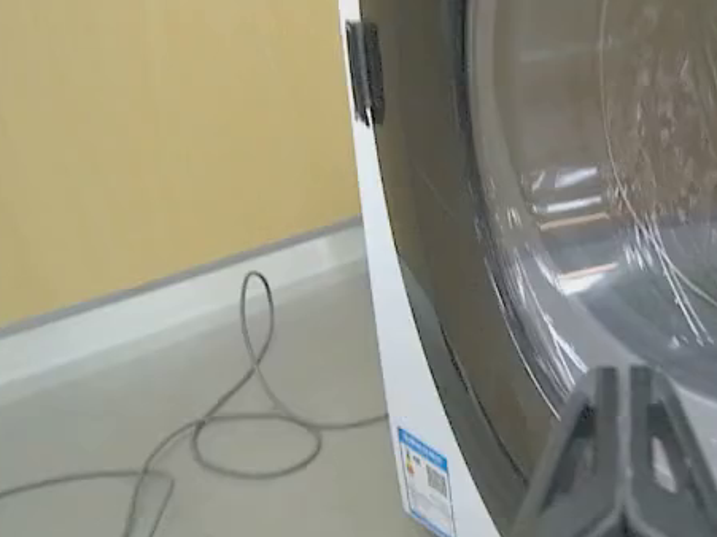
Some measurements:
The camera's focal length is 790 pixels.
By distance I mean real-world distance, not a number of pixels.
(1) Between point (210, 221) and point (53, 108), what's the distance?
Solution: That's roughly 23.9 centimetres.
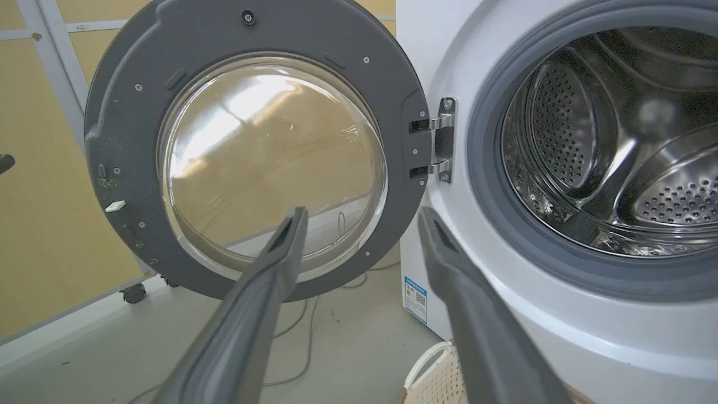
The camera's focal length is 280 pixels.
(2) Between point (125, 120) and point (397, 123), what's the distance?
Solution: That's roughly 34.3 centimetres.
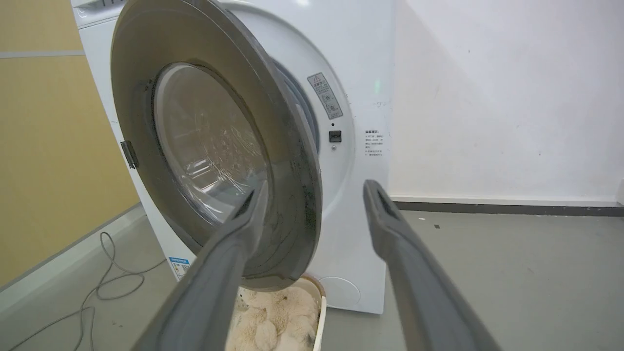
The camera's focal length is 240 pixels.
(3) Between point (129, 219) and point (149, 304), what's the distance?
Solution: That's roughly 60.6 centimetres.
